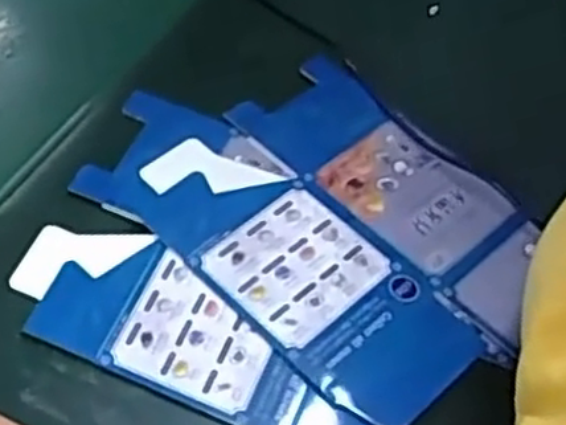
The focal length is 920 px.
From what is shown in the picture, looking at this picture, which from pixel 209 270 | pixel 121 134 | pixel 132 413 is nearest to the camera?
pixel 132 413

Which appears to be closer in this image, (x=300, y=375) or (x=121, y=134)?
(x=300, y=375)

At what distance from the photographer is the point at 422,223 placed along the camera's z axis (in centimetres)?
47.5

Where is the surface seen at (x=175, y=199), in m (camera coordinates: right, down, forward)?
(-0.054, -0.007, 0.460)

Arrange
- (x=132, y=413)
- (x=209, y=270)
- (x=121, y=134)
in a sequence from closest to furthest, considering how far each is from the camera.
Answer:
(x=132, y=413) → (x=209, y=270) → (x=121, y=134)

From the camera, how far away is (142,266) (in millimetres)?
436

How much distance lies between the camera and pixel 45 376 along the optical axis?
39.9 centimetres

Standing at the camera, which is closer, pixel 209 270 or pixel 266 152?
pixel 209 270

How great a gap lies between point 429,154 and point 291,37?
0.348 ft

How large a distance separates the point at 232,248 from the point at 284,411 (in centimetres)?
8.5

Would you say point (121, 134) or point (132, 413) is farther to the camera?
point (121, 134)

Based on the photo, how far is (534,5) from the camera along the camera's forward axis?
1.869ft

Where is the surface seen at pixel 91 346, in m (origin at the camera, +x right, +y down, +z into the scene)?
(-0.086, 0.060, 0.409)

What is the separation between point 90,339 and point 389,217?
0.537ft

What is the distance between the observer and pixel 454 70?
0.571 m

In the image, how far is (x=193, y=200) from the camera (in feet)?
1.511

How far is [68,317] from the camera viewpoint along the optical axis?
0.415 metres

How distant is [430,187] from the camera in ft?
1.609

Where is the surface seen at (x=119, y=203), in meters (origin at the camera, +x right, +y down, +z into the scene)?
(-0.082, -0.005, 0.455)

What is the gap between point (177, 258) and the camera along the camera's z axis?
1.446 ft

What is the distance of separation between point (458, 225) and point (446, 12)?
161 millimetres

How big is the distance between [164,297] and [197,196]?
60 millimetres

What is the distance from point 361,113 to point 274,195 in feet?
0.263
